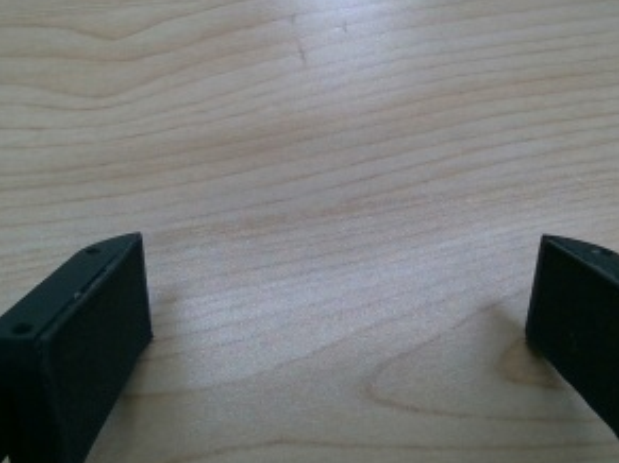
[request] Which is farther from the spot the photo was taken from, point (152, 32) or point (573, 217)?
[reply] I think point (152, 32).
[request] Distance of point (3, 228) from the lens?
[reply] Close to 11.2cm.
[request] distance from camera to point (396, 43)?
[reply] About 14.6cm from the camera.
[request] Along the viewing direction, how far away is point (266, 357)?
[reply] About 9.9cm from the camera.
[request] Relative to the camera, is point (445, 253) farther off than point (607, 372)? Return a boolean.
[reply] true
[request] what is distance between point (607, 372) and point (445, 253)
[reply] My estimate is 4.5cm.
